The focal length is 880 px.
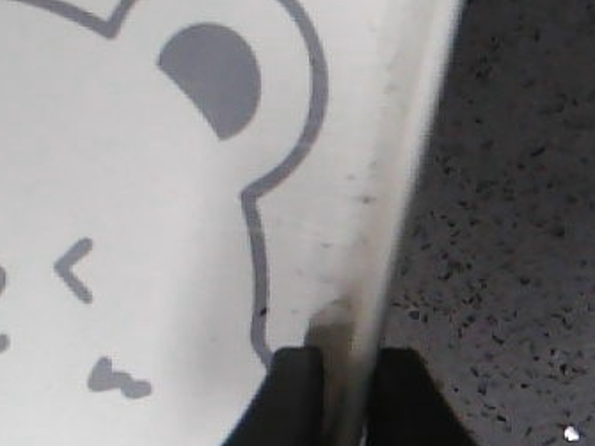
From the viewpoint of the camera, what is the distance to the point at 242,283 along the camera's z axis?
0.124 meters

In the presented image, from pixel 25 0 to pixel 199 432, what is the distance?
68mm

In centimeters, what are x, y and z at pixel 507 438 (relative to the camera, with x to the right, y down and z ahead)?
(5.2, 5.4, 21.8)

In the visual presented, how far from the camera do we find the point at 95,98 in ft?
0.422

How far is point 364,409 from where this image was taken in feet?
0.356

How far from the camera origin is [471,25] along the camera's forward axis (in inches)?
8.85

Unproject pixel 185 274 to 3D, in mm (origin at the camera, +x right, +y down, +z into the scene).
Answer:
(-16, 7, 127)

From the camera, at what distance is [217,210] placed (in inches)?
4.87

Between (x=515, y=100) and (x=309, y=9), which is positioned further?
(x=515, y=100)

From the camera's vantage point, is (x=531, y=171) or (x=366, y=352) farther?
(x=531, y=171)

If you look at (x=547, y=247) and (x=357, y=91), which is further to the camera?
(x=547, y=247)

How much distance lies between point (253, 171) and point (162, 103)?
17mm

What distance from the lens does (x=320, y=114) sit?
0.117m

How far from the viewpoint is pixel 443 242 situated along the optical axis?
0.740 ft

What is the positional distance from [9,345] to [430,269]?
4.61 inches

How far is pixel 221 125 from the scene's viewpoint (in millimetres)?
122

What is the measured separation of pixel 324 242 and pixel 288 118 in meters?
0.018

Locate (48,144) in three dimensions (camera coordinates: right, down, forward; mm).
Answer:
(-37, -12, 133)

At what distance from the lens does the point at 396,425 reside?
0.309ft

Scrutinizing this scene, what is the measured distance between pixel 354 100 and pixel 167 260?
3.6 centimetres

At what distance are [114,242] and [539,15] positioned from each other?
13.7cm
